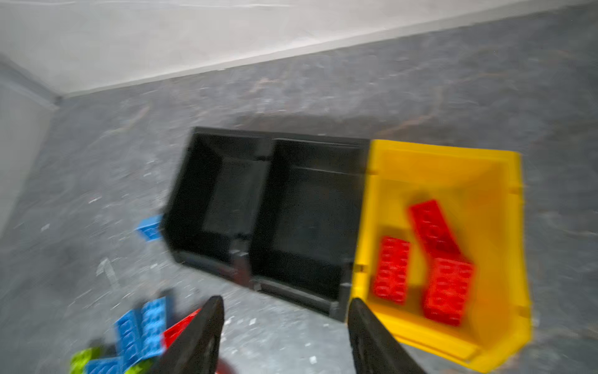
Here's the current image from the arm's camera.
Prompt: The blue brick at pixel (154, 309) sideways from the fingers: how far? Reply in plain English.
Response: The off-center distance of the blue brick at pixel (154, 309) from the gripper centerline is 18.6 cm left.

Prompt: The yellow bin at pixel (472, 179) sideways from the fingers: how far? Reply in plain English.
Response: The off-center distance of the yellow bin from the gripper centerline is 20.3 cm right.

Prompt: how far forward must the claw go to be level with the blue brick at pixel (154, 309)
Reply in plain English.
Response: Measured along the approach axis, the fingertips are short of the blue brick at pixel (154, 309) by 13.3 cm.

Prompt: What advance is still needed to bring the fingertips level with the yellow bin? Reply in plain English.
Response: In the gripper's forward direction, the gap from the tips to the yellow bin measures 14.0 cm.

